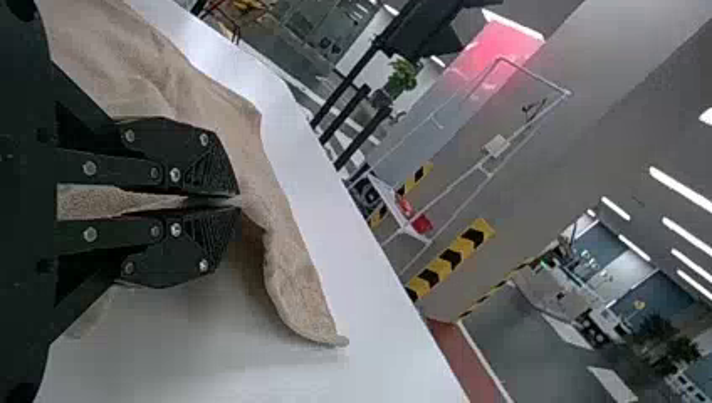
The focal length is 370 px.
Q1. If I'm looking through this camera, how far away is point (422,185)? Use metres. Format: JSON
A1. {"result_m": 2.56}

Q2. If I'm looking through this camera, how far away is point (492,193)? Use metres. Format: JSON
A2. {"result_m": 2.18}

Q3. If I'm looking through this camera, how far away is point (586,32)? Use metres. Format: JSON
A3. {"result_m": 2.11}

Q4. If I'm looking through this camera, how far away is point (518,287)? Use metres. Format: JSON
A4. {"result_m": 6.20}

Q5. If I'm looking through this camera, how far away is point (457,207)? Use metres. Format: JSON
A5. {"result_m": 2.30}

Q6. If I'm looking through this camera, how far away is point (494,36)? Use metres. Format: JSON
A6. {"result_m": 2.67}

